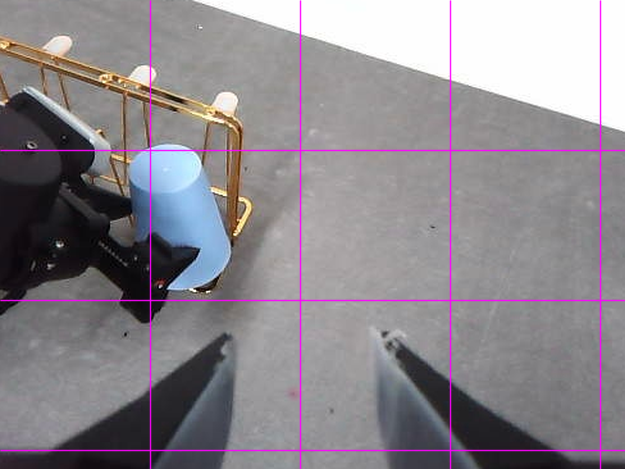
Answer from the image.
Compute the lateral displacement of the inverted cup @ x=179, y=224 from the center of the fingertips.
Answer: 10.5cm to the left.
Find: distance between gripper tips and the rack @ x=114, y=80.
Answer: Approx. 39.4cm.
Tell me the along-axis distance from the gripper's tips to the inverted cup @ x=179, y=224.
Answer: Approx. 30.9cm.
